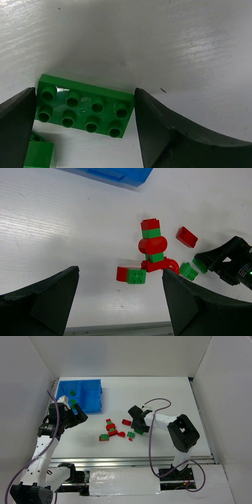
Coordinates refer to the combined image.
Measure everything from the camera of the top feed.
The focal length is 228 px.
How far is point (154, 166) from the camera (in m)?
0.098
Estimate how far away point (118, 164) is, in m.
0.179
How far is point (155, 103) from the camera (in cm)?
11.4
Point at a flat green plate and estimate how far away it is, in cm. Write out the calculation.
Location: (84, 113)
Edges: (36, 96), (129, 118)
Size in pixels = sqrt((129 - 36)^2 + (118 - 96)^2) = 96 px
True size ≈ 6.2 cm
Distance from the camera = focal length * true size / size in pixels = 228 * 6.2 / 96 = 14.7 cm
